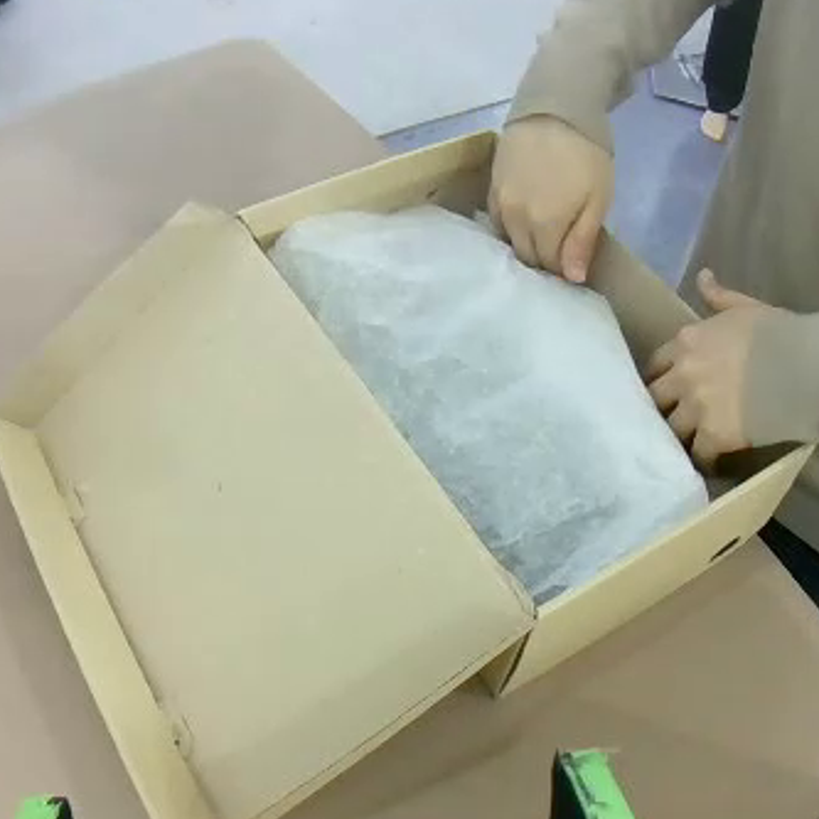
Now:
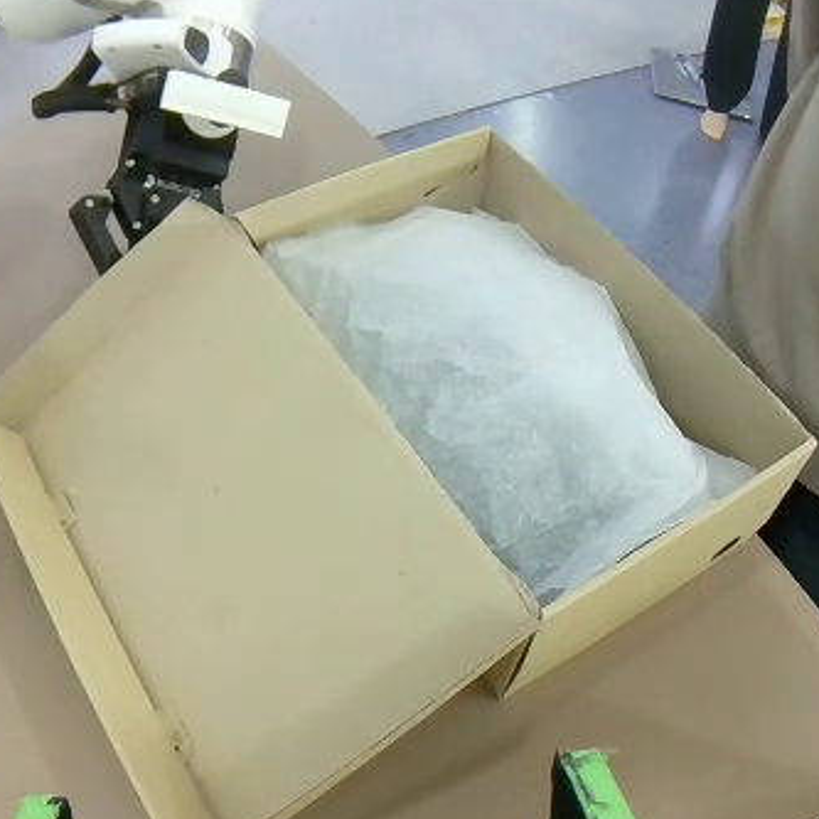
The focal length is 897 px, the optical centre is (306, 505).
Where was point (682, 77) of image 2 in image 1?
[683, 78]
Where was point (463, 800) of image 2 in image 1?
[463, 799]
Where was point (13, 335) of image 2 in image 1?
[14, 335]
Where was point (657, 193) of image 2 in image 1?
[657, 194]
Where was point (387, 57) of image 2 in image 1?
[387, 58]
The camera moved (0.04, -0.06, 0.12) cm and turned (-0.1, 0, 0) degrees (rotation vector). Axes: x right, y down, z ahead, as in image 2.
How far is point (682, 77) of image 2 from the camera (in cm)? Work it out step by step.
Same point in image 1: (683, 78)
Lens distortion: too large to triangulate
Depth by eye ≈ 203.7 cm
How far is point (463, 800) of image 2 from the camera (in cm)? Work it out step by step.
Same point in image 1: (463, 799)
Lens distortion: too large to triangulate
Depth by eye ≈ 45.8 cm
